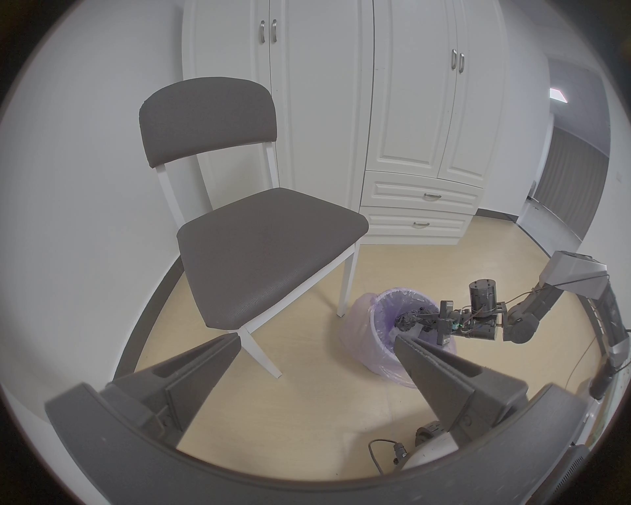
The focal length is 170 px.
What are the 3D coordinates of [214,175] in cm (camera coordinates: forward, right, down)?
(70.9, -48.5, -38.2)

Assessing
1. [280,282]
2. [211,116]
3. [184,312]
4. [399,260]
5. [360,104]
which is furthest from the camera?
[399,260]

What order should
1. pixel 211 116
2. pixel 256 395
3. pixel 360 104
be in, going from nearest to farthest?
pixel 211 116 → pixel 256 395 → pixel 360 104

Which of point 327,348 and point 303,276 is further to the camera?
point 327,348

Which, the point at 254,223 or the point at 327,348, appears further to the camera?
the point at 327,348

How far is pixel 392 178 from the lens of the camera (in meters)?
0.733

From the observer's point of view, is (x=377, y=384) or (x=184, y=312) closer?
(x=377, y=384)

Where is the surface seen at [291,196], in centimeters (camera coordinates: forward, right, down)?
(48.5, -6.9, -16.8)

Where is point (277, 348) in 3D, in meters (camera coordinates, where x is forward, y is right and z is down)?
(0.567, -0.136, 0.345)

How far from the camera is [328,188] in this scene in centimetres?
78.3

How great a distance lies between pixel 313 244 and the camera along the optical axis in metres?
0.314

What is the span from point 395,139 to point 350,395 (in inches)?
39.41

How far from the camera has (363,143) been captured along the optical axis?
2.101 feet

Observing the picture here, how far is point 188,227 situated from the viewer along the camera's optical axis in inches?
14.82

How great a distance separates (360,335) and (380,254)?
629mm

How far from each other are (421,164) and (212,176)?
1017mm

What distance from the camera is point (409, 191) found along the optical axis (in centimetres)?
76.8

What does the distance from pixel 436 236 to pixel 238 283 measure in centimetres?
116.1

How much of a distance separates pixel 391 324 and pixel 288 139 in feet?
2.581

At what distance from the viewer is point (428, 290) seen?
743 millimetres

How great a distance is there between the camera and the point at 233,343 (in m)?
0.085

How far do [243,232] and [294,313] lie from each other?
1.463ft

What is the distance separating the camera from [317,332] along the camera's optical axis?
612 millimetres
